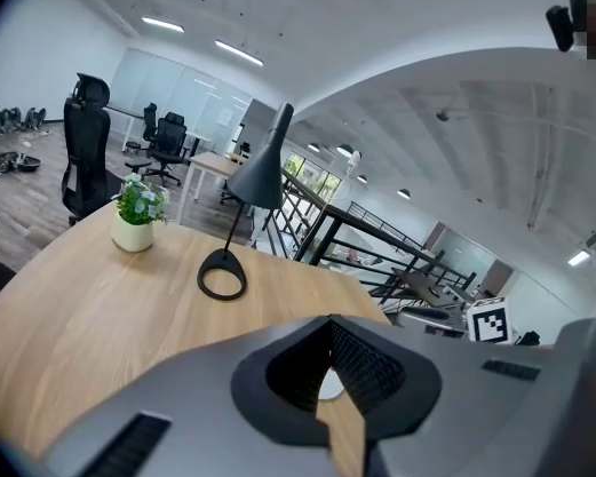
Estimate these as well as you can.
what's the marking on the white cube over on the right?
It has a black and white square fiducial-style tag on it.
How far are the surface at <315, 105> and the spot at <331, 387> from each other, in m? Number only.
3.12
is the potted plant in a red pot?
No, the pot is white.
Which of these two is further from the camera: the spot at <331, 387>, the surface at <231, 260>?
surface at <231, 260>
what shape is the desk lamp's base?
It's a ring with an open center.
